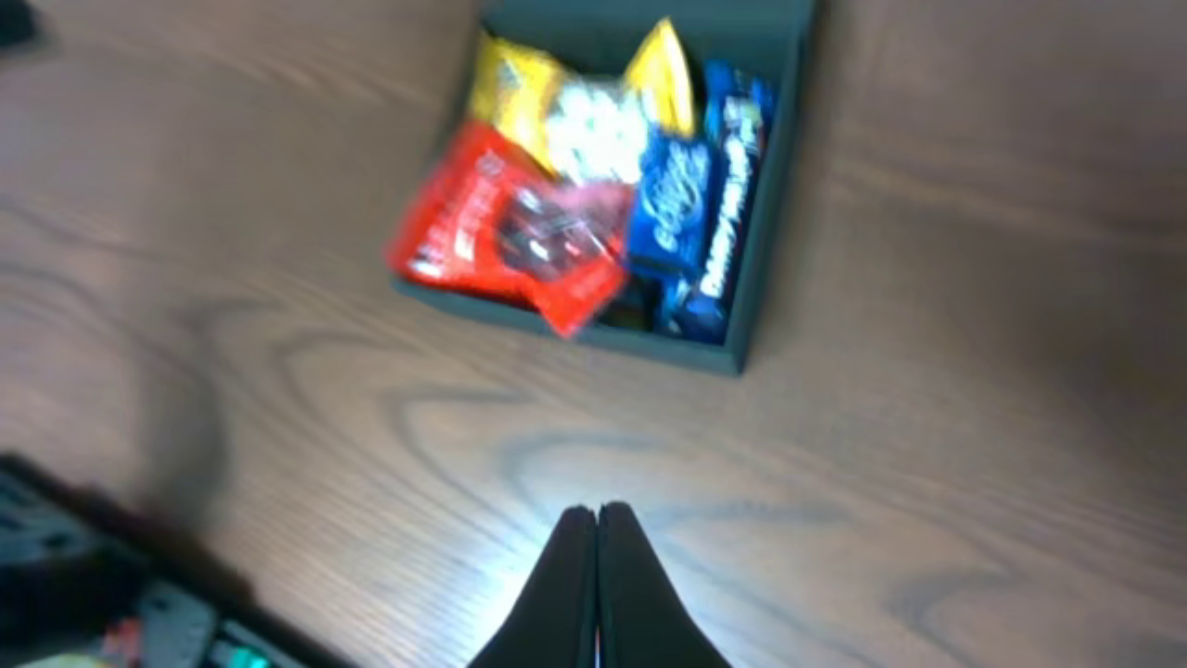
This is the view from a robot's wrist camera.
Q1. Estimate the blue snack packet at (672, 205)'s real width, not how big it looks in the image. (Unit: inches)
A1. 1.5

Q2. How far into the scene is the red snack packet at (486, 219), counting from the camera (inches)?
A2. 13.4

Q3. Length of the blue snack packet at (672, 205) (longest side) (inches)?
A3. 3.0

